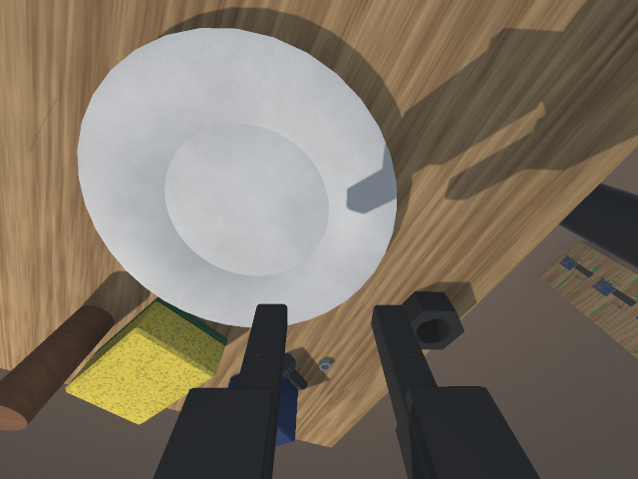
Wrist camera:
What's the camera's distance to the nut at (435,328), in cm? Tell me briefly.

The nut at (435,328) sits about 20.5 centimeters away.

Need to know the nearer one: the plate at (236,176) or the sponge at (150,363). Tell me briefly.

Looks like the plate.

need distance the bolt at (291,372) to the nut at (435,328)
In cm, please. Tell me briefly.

approx 11.9 centimeters

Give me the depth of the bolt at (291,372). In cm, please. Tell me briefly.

21.8 centimeters, roughly.

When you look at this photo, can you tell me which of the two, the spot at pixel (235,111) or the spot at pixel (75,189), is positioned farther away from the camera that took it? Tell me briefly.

It's the spot at pixel (75,189).

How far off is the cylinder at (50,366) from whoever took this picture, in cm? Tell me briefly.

That's 16.4 centimeters.

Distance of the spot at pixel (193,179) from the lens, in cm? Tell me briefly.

15.3 centimeters or so.

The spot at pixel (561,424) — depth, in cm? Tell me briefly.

I'd estimate 188.0 centimeters.

